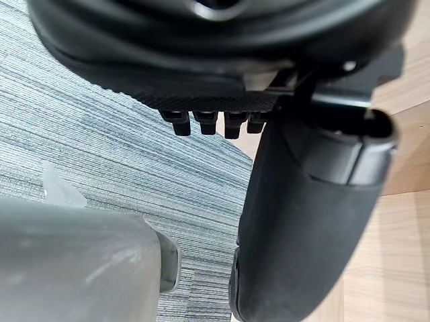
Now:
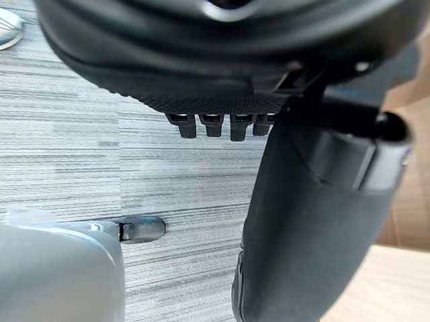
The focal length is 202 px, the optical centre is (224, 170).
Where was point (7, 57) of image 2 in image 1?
out of view
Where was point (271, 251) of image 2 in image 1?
on the gripper
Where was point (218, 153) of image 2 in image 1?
[133, 169]
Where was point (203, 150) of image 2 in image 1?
[112, 157]
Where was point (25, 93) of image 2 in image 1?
out of view
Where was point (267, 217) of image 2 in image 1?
on the gripper
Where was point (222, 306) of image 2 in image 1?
out of view
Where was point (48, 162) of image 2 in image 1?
out of view
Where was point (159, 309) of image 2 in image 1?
out of view
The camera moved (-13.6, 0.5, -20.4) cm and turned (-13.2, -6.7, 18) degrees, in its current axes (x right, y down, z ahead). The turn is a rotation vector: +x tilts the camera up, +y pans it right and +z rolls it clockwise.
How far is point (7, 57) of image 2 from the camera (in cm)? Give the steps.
Same point in image 1: out of view, so can't triangulate
Estimated depth ≈ 51.7 cm
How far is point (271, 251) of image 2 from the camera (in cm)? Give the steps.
Same point in image 1: it moves with the camera, so can't triangulate
Estimated depth ≈ 6.3 cm
